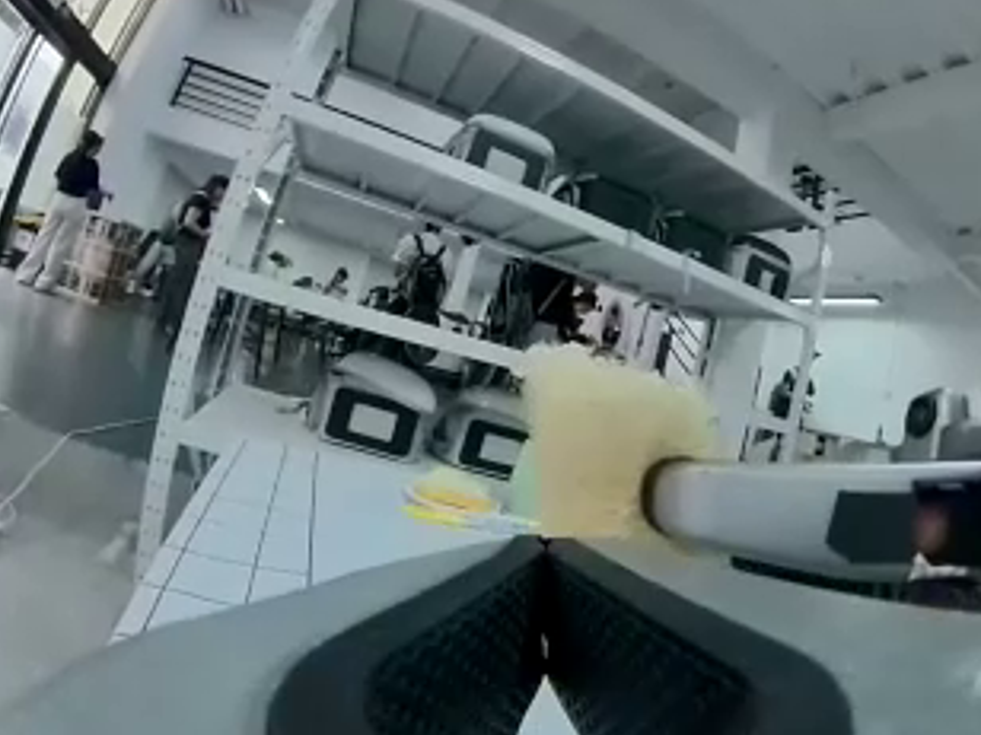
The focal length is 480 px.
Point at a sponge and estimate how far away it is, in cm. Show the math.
Position in the image: (600, 424)
Endpoints: (531, 442), (709, 448)
Span in pixels = √((709 - 531)² + (448 - 442)²) = 178 px
Actual span ≈ 5.9 cm
Distance = focal length · actual span / span in pixels = 480 · 5.9 / 178 = 15.9 cm
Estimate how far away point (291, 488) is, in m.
0.579
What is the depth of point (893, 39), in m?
1.907
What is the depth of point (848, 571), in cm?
10.6
